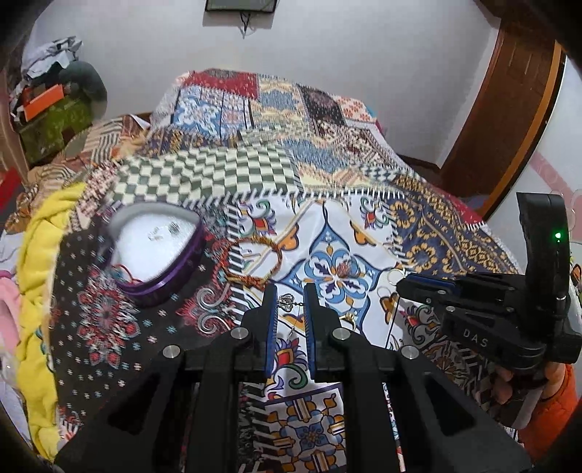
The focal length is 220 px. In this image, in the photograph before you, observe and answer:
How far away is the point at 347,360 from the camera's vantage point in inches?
2.56

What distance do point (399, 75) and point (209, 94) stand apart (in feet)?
4.895

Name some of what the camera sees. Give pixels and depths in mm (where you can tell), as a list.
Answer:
- silver chain pendant (286, 301)
- patterned bedspread (364, 233): 257 mm

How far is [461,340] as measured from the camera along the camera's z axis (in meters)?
0.099

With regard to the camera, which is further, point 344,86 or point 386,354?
point 344,86

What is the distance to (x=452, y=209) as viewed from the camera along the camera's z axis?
27.9 cm

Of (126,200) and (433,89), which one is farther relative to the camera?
(433,89)

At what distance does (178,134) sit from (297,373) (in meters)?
0.485

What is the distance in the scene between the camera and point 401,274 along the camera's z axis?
0.790 feet

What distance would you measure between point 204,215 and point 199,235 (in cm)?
4.9

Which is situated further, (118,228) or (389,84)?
(389,84)

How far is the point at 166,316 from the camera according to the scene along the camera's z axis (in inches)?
6.07

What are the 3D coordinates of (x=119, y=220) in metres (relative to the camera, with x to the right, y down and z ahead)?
(-0.174, -0.014, 0.176)

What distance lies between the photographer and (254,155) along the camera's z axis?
0.287 meters

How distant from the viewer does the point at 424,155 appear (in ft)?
6.135

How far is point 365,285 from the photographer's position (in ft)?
0.720

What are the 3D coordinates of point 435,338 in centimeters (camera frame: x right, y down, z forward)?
(14.4, 10.4, 17.1)

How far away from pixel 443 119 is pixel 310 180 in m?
2.131
